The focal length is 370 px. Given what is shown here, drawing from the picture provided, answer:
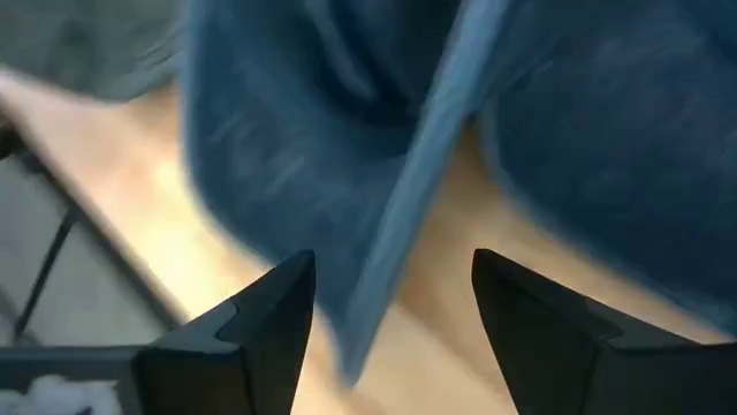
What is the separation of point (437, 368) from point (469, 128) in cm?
10.1

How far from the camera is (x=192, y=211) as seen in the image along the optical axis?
208 millimetres

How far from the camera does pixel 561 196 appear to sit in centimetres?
13.6

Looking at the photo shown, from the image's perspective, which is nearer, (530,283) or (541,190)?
(530,283)

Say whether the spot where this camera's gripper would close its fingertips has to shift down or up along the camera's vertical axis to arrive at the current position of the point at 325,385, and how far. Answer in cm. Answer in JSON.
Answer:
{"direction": "down", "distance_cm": 6.8}

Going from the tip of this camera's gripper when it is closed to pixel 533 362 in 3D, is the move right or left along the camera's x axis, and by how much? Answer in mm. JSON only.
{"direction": "right", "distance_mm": 24}

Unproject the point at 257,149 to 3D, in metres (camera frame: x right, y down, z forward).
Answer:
(-0.049, -0.026, 0.169)

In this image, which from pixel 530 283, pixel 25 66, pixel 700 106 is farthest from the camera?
pixel 25 66

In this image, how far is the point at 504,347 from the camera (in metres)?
0.09

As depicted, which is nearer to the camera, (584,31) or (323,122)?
(584,31)

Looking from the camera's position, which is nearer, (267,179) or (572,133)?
(572,133)

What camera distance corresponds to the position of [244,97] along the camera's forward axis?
0.16 meters

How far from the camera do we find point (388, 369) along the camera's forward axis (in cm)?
16.8

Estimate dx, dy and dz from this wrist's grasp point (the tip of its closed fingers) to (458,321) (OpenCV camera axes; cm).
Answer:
(2.8, 2.9, 4.5)

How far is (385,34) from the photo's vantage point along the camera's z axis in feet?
0.49

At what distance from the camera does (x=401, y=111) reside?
0.508 ft

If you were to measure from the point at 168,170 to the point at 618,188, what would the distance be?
21.9 cm

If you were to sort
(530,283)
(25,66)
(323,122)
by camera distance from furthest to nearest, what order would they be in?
(25,66)
(323,122)
(530,283)

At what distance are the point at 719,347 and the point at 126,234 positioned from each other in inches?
10.49

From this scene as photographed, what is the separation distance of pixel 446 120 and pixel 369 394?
0.435 ft

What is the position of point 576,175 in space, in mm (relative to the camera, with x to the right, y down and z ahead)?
(75, -11, 134)

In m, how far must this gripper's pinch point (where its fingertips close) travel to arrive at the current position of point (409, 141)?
0.06

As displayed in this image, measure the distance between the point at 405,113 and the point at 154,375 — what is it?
0.440 feet

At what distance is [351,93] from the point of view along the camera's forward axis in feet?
0.52

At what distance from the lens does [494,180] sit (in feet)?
0.48

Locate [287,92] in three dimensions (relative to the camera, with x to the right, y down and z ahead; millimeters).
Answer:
(-34, -49, 161)

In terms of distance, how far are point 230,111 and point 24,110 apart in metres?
0.21
